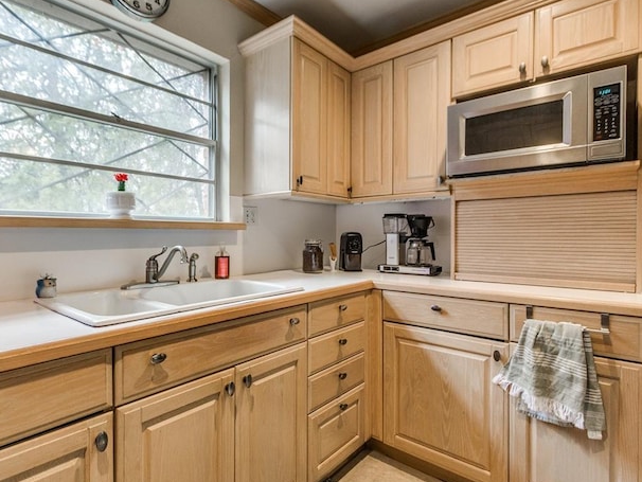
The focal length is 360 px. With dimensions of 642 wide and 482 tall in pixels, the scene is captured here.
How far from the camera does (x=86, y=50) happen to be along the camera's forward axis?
160 centimetres

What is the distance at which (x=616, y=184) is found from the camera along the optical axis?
1573mm

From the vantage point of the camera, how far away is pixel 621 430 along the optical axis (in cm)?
127

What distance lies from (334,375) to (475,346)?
2.12 ft

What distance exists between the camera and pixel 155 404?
102 centimetres

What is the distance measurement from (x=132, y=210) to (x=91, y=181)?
232 mm

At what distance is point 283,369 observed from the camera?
1.43 meters

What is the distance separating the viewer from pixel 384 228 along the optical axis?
231 cm

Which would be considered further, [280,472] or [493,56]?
[493,56]

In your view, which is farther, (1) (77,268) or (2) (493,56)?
(2) (493,56)

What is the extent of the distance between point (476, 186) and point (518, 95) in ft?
1.56

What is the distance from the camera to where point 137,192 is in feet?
5.77

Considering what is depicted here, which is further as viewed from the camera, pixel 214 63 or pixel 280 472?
pixel 214 63

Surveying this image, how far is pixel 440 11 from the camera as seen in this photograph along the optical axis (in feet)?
7.13

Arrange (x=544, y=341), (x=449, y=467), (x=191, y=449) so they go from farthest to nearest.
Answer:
(x=449, y=467) > (x=544, y=341) > (x=191, y=449)

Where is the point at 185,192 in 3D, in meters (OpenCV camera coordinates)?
(-0.74, -0.27, 1.97)

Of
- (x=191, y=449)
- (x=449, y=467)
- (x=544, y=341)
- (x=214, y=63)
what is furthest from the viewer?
(x=214, y=63)

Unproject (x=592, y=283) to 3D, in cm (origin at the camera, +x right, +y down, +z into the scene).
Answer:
(123, 19, 162)

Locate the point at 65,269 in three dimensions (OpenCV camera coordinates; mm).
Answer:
(-1029, 115, 1447)

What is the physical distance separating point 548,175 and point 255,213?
1.56 meters

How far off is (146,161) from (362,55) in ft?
5.01

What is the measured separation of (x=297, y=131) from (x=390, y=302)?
3.38ft

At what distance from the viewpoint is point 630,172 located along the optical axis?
5.01ft
